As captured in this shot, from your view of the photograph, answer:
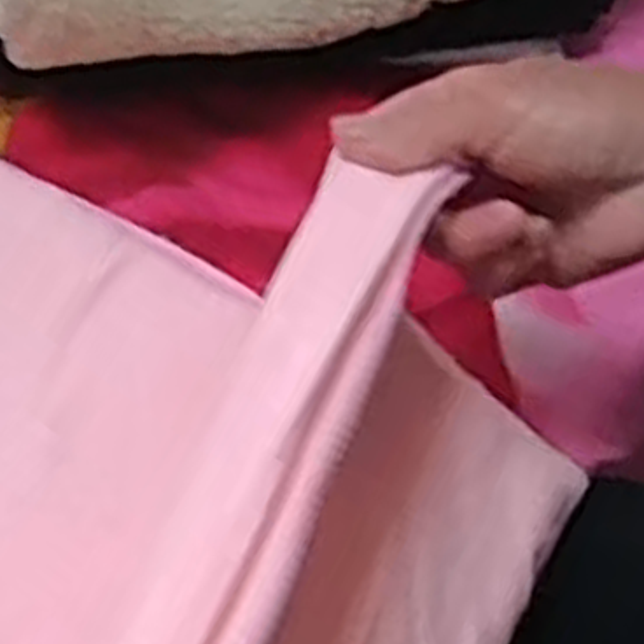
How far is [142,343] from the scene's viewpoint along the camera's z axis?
61.1cm

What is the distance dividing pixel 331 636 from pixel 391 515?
56 mm

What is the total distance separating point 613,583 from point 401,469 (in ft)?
0.40

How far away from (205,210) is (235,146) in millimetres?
39

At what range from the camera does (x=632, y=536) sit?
591 mm

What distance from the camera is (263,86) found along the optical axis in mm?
696

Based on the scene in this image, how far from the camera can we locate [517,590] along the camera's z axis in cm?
56.9

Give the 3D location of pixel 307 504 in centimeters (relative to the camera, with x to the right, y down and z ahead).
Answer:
(-0.5, 5.5, 41.3)

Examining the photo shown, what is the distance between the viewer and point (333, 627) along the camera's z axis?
0.49 m

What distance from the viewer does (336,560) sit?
503mm

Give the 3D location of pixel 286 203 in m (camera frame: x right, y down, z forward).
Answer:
(-0.018, -0.059, 0.676)

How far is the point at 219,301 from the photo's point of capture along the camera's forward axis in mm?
626

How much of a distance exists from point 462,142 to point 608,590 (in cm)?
23.2

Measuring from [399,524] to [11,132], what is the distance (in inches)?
11.78

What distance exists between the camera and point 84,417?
0.59 metres

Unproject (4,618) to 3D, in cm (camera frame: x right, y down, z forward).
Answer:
(-12.9, 12.0, 55.2)

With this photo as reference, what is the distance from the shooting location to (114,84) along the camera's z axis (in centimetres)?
69.2

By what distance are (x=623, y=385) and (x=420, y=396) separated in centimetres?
15.2
